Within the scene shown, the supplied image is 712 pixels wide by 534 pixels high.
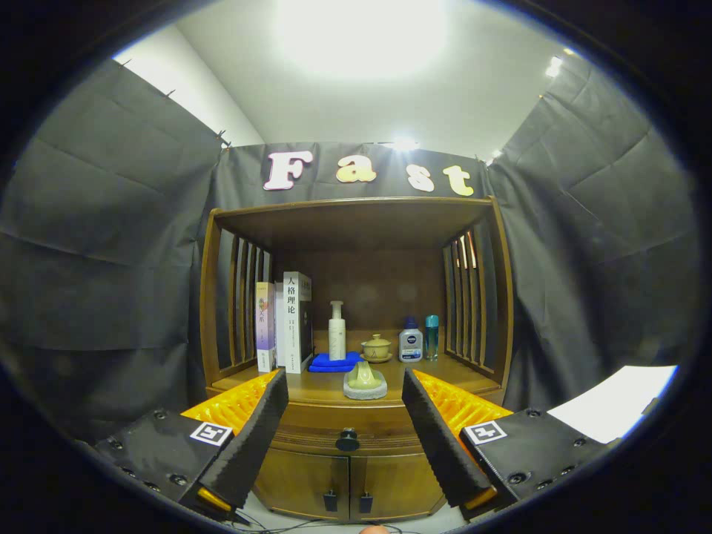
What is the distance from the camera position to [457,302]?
0.579 m

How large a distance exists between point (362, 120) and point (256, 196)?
1949 millimetres

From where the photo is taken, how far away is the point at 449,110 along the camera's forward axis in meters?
1.938

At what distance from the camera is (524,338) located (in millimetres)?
899

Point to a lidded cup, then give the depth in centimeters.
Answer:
[377, 348], 57.1 centimeters

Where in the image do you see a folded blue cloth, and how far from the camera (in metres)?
(326, 365), 0.505 metres

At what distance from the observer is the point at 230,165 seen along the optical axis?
3.909 feet

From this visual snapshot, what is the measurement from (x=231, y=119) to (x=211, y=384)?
2.665 m

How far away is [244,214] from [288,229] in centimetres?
12.2

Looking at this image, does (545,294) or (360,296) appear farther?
(545,294)

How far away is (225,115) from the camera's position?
5.449 ft

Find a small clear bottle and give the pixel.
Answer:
(411, 344)

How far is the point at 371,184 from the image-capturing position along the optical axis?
1326 millimetres

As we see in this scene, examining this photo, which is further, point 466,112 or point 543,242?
point 466,112

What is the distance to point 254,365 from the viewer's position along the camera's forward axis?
1.661ft

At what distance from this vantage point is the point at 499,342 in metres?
0.345

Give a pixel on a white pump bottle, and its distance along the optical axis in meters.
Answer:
(337,331), 0.576 meters

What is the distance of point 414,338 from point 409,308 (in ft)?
0.418

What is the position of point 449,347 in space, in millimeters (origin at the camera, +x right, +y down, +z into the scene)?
(270, 261, 624)

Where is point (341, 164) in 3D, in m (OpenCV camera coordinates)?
(-0.083, -0.714, 1.351)

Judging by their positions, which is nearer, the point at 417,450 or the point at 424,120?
the point at 417,450
